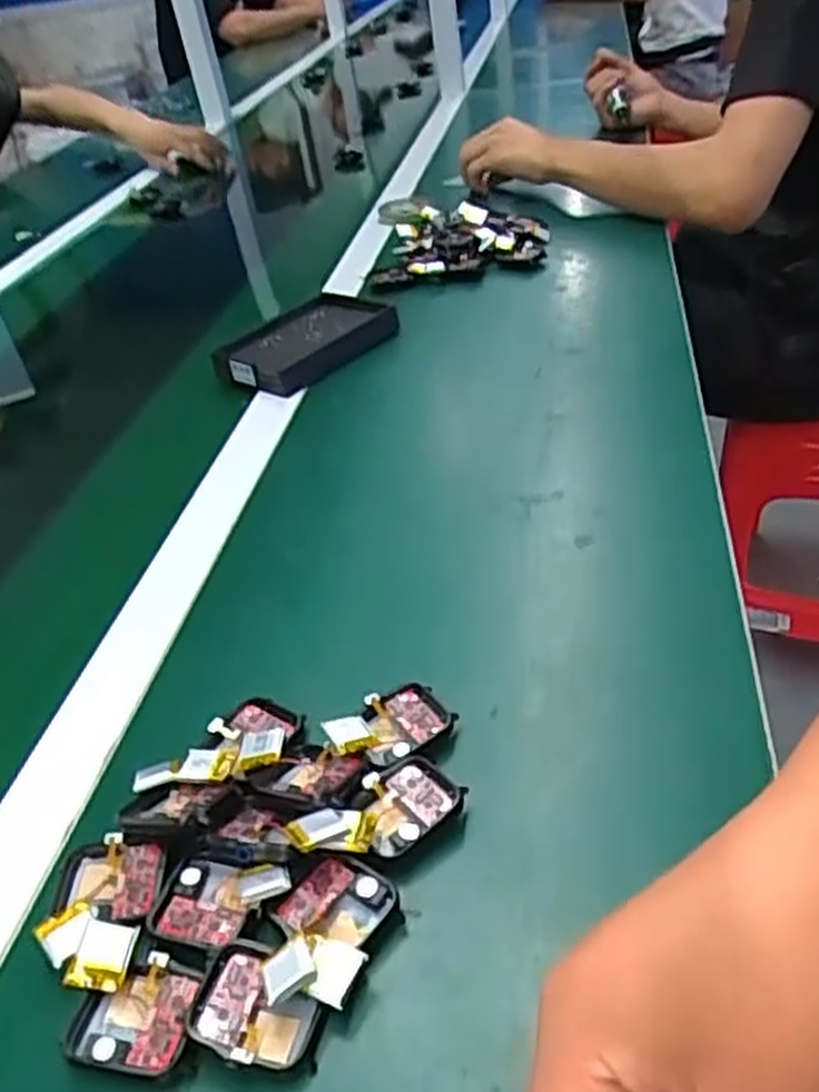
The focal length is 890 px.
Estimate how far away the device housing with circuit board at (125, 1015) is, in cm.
30.9
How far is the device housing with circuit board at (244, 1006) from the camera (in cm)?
30.5
